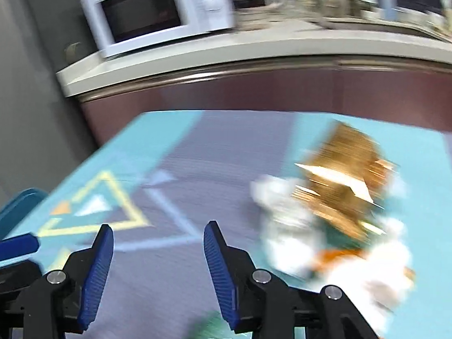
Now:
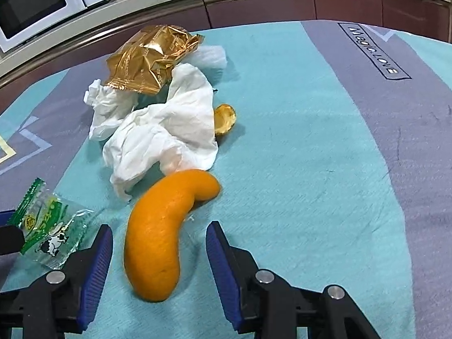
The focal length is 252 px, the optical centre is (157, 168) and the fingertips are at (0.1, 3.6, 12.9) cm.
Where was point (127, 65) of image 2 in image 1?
[327, 189]
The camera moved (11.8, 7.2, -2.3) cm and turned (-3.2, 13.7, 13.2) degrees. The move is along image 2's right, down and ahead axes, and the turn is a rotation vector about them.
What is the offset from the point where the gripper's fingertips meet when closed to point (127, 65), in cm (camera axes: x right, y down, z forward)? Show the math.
Same point in image 1: (327, 189)
Lens distortion: too large to triangulate
Depth: about 21.1 cm
Right of the camera: about -2.6 cm
Down from the camera: about -9.3 cm
Offset = (right, down, depth) - fingertips = (-2.6, -9.3, 21.1) - (0.1, 3.6, 12.9) = (-2.7, -12.9, 8.2) cm
If I closed now, would that point be between the fingertips? no
